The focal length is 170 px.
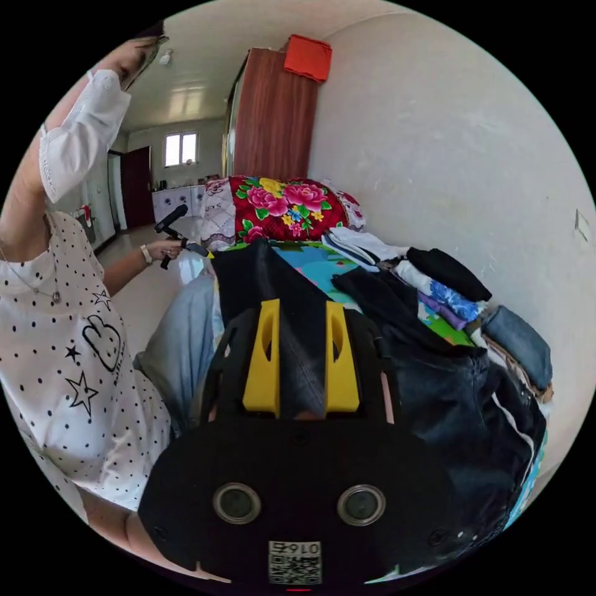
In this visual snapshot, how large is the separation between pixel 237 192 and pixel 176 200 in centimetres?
436.0

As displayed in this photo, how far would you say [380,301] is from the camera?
0.527 metres

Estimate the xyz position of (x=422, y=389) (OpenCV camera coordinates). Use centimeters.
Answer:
(26.9, 19.2, 29.8)

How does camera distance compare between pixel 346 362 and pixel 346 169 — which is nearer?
pixel 346 362

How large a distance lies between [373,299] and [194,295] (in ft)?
1.964

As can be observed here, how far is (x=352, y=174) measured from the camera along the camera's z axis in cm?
122.7

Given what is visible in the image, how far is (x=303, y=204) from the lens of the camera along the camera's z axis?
1046mm

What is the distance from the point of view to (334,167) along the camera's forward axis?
1.343 m

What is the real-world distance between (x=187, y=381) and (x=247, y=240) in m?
0.704

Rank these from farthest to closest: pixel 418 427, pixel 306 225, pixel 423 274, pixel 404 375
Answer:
pixel 306 225, pixel 423 274, pixel 404 375, pixel 418 427

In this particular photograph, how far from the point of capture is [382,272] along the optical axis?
2.496 feet

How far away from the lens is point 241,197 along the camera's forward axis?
0.905 metres

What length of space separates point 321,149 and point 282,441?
6.913 ft

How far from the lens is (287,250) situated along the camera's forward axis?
895mm

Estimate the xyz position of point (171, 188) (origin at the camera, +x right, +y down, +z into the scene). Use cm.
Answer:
(-353.0, -309.4, 334.8)

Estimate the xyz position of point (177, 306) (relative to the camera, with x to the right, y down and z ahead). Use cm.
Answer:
(-41.2, 1.4, 50.1)

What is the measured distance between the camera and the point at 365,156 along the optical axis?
3.478ft

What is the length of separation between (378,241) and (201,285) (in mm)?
1045

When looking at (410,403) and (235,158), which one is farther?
(235,158)

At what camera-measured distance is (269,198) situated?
3.200 feet

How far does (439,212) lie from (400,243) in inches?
13.96

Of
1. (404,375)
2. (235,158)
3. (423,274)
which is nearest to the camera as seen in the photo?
(404,375)

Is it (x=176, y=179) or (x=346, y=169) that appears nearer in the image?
(x=346, y=169)
